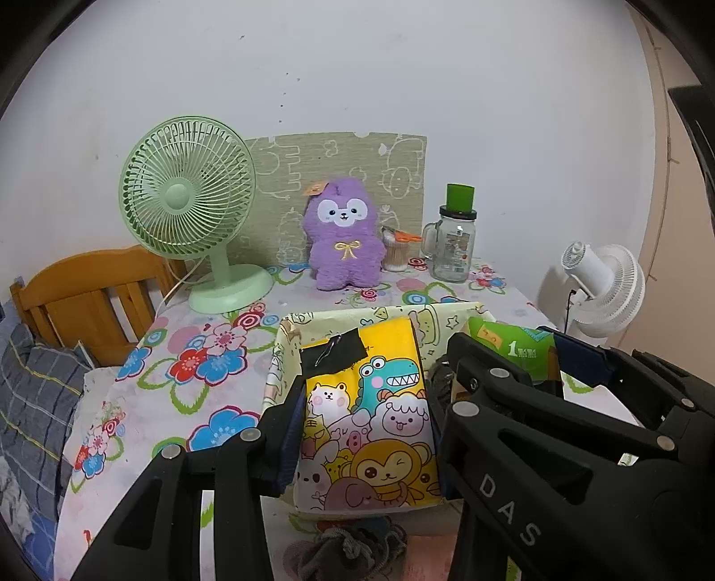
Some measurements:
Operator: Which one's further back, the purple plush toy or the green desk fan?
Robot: The purple plush toy
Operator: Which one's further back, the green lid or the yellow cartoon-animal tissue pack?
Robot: The green lid
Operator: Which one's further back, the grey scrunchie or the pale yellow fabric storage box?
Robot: The pale yellow fabric storage box
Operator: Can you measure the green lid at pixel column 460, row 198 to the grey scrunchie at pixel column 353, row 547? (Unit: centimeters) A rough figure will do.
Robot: About 50 centimeters
